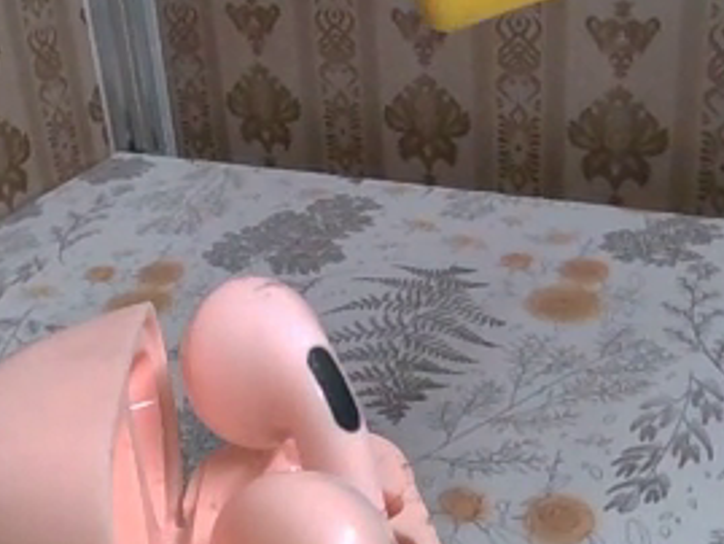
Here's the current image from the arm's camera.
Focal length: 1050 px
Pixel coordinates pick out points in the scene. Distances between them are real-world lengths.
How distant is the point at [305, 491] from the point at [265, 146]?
Approximately 0.802 m

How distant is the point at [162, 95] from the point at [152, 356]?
Approximately 0.815 m

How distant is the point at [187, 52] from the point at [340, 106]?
Approximately 0.142 m

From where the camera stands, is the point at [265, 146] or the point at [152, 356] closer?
The point at [152, 356]

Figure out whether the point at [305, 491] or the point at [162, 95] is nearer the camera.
The point at [305, 491]

